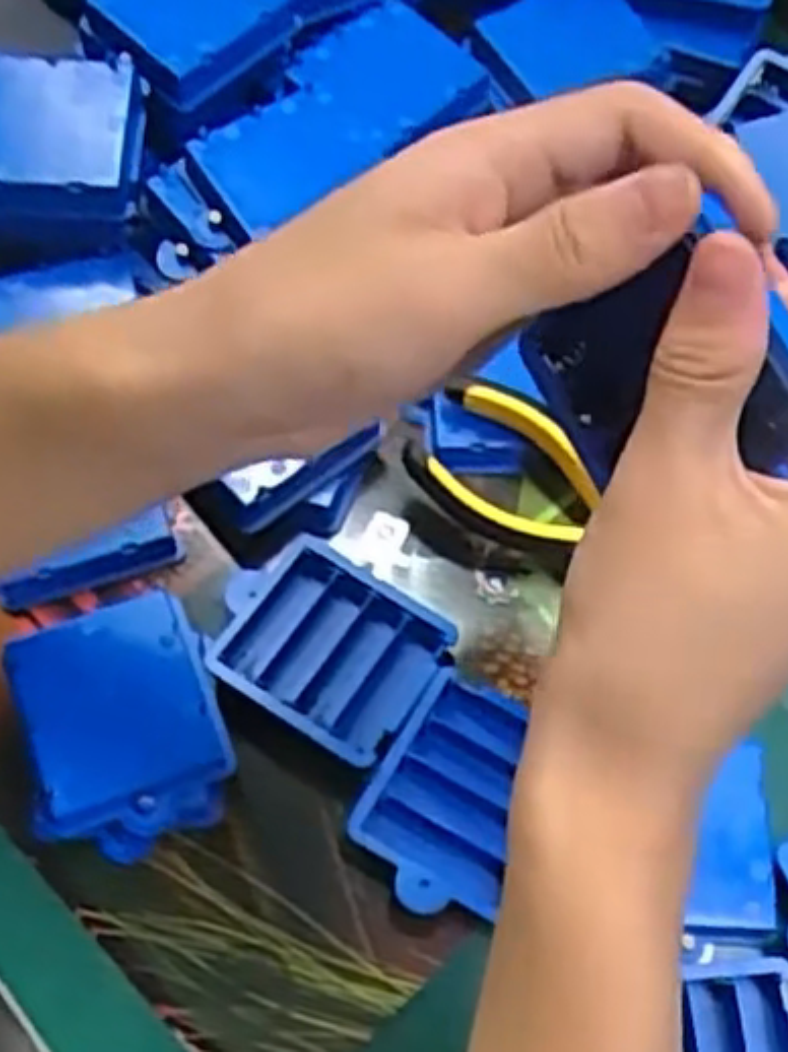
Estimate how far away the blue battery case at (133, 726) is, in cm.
45.2
